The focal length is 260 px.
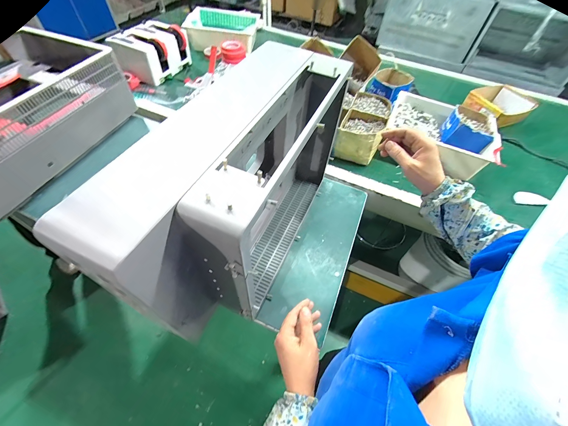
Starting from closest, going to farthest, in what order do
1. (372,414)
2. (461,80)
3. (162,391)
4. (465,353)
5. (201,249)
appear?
(465,353) < (372,414) < (201,249) < (162,391) < (461,80)

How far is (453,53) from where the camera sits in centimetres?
143.4

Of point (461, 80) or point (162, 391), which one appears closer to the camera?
point (162, 391)

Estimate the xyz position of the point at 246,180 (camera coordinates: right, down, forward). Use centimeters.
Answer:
(-4.8, -4.2, 33.1)

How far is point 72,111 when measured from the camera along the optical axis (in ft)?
2.369

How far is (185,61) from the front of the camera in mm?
1158

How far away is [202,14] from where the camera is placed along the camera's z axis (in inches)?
51.34

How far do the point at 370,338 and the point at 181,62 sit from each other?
1.296 m

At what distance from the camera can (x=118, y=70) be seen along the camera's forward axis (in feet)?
2.608

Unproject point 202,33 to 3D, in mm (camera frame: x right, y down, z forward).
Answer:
(-385, -845, 1203)

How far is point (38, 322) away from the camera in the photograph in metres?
1.137

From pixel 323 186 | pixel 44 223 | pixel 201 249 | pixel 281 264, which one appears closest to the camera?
pixel 44 223

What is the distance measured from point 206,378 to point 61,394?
57.4 centimetres

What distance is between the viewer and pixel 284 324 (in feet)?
1.288

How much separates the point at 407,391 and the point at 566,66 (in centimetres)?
202.6

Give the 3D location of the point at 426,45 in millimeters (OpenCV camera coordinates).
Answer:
(763, -901, 1375)

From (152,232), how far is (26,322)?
136.9 centimetres

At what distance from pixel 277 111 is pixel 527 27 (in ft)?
4.817

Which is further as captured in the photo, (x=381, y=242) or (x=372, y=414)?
(x=381, y=242)

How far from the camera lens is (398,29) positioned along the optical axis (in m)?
1.426

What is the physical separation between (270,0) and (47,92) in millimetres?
1167

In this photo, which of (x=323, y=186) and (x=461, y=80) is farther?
(x=461, y=80)

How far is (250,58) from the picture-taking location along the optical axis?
0.636 m
